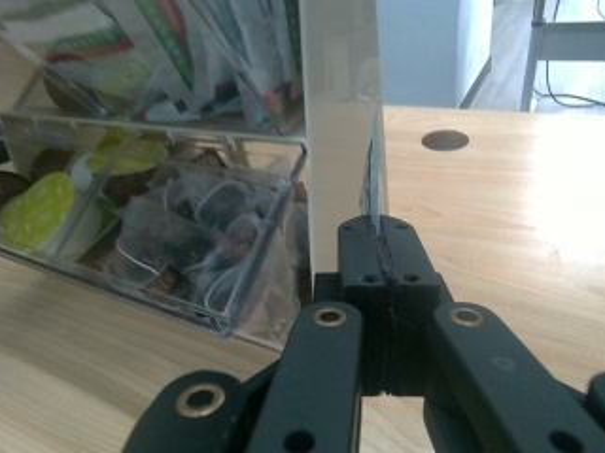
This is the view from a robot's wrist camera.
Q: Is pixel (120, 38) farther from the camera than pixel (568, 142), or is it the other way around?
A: pixel (568, 142)
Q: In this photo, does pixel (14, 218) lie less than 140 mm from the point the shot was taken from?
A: nope
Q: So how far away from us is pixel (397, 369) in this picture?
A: 78 mm
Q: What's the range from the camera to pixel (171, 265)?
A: 224 mm
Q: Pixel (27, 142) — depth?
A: 329 mm
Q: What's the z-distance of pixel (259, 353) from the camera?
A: 259 mm
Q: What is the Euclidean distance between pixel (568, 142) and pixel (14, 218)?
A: 461 mm
